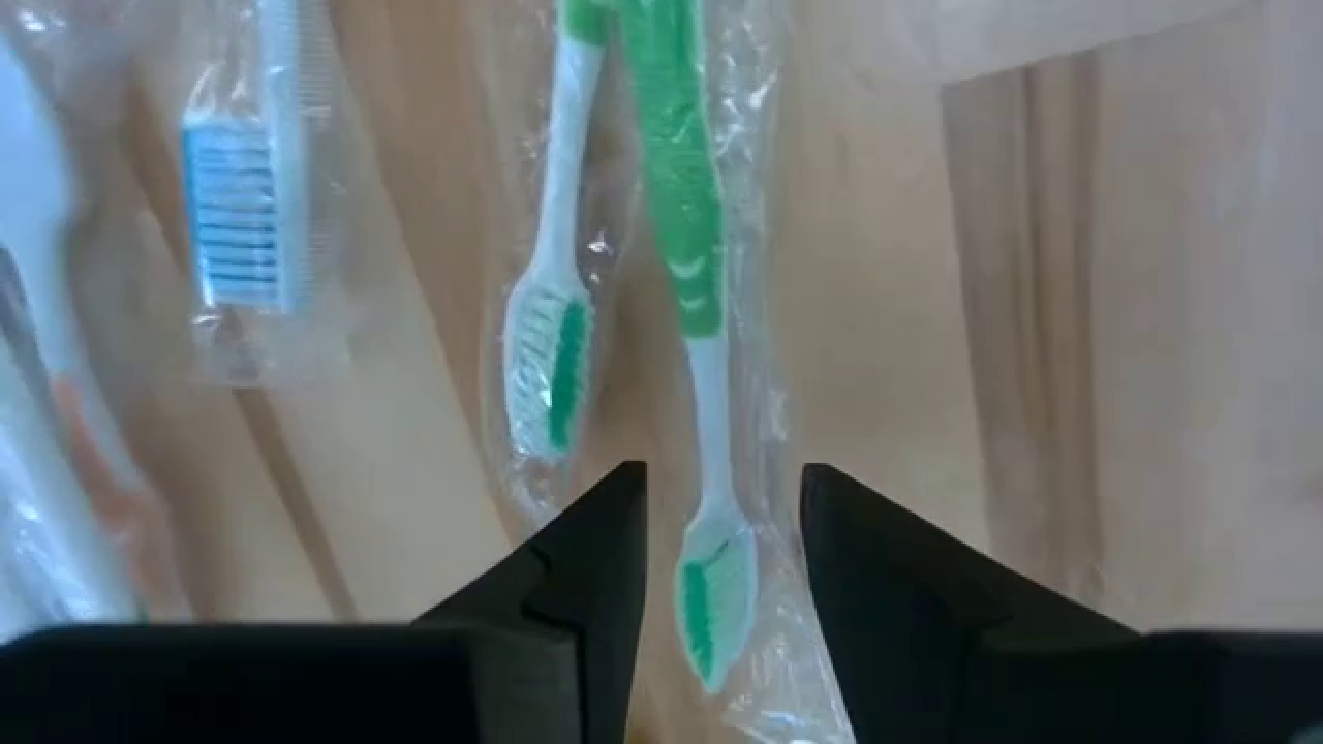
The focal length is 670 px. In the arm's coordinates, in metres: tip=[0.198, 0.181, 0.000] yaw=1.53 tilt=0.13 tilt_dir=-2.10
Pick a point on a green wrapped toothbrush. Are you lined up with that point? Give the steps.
Green wrapped toothbrush: at (683, 311)
Spot straight below the gripper: (725, 455)
Error right in the image ≈ -0.007 m
Error up in the image ≈ 0.028 m
Image right, in the arm's axes = (cos(yaw), sin(yaw)) = (cos(1.53), sin(1.53)) = (0.041, 0.999)
Image up, in the arm's axes = (-sin(yaw), cos(yaw)) = (-0.999, 0.041)
Move = error right * image right + error up * image up = -0.007 * (0.041, 0.999) + 0.028 * (-0.999, 0.041) = (-0.028, -0.006) m
New position = tip + move = (0.198, 0.181) + (-0.028, -0.006) = (0.170, 0.175) m
Length of the move = sqrt((-0.028)^2 + (-0.006)^2) = 0.029 m
Lined up (within 0.02 m)? 0.029 >= 0.02, so no
